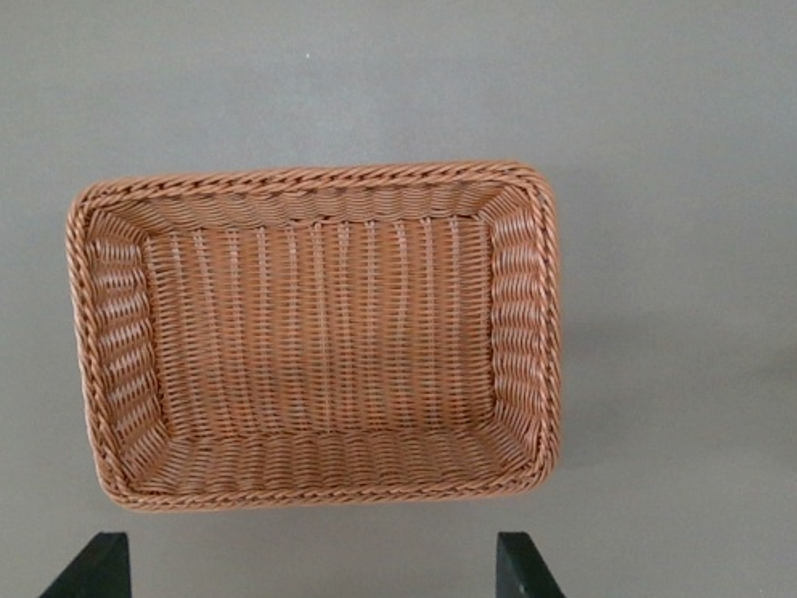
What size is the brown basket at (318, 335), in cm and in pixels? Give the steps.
Real size ≈ 33.6 cm
Edges: (79, 346), (556, 326)
Size in the image = √((556 - 79)² + (346 - 326)²) = 477 px
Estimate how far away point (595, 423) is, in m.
0.516
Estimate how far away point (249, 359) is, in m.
0.503
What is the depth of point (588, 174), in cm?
49.0
